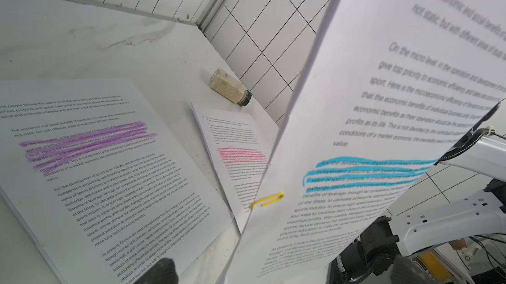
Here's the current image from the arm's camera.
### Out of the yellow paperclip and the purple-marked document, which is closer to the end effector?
yellow paperclip

